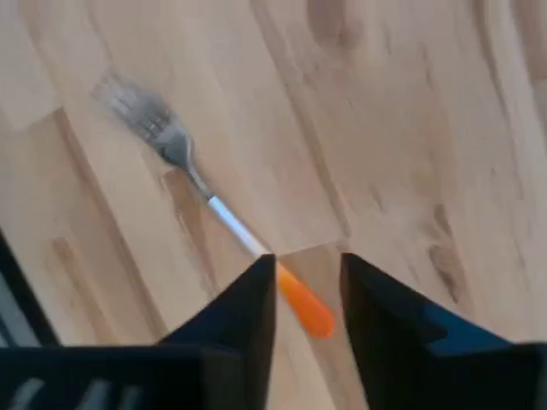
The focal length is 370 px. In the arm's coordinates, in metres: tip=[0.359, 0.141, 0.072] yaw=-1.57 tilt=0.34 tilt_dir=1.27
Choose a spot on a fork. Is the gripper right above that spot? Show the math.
Fork: at (170, 144)
Spot straight below the gripper: (353, 200)
Gap right in the image ≈ -0.103 m
Gap up in the image ≈ 0.027 m
Image right, in the arm's axes = (cos(yaw), sin(yaw)) = (cos(-1.57), sin(-1.57)) = (0.001, -1.000)
Image up, in the arm's axes = (-sin(yaw), cos(yaw)) = (1.000, 0.001)
Move = gap right × image right + gap up × image up = -0.103 × (0.001, -1.000) + 0.027 × (1.000, 0.001) = (0.027, 0.103) m
New position = tip + move = (0.359, 0.141) + (0.027, 0.103) = (0.386, 0.244) m
Distance to move = √(0.027² + 0.103²) = 0.106 m
Lined up (within 0.02 m)? 0.106 ≥ 0.02, so no
